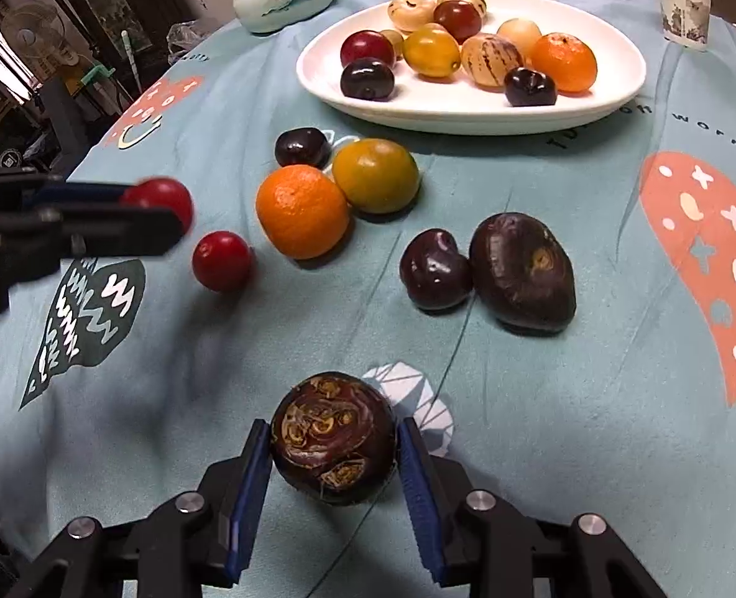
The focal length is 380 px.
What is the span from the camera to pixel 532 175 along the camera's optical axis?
6.93 inches

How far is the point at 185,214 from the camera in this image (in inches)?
4.91

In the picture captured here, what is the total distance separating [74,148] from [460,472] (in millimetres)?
2265

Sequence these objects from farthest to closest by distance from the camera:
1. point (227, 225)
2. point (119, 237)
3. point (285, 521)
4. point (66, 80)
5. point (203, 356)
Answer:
point (66, 80) → point (227, 225) → point (203, 356) → point (285, 521) → point (119, 237)

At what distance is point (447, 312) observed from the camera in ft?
0.515

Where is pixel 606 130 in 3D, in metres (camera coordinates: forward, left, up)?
(0.182, -0.145, 0.104)

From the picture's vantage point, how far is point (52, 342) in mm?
220

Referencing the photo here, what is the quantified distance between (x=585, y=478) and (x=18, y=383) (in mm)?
389

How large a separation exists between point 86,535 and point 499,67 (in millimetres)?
274

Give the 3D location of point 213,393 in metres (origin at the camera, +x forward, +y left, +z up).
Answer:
(0.164, 0.072, -0.044)

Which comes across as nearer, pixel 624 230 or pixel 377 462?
pixel 377 462

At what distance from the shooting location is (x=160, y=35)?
43.40 inches

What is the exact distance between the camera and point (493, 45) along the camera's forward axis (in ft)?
0.611

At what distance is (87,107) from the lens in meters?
2.099

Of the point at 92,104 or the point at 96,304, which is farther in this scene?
the point at 92,104

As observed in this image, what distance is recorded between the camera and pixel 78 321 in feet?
0.714

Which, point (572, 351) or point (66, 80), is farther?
point (66, 80)

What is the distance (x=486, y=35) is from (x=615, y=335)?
0.194m

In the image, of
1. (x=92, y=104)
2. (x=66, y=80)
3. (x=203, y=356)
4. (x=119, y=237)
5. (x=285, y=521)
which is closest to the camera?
(x=119, y=237)

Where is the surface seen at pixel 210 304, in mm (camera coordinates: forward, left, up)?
(192, 84, -2)

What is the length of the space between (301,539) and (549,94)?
0.796ft

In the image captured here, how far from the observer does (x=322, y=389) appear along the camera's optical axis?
114 millimetres

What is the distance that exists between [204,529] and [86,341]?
8.23 inches
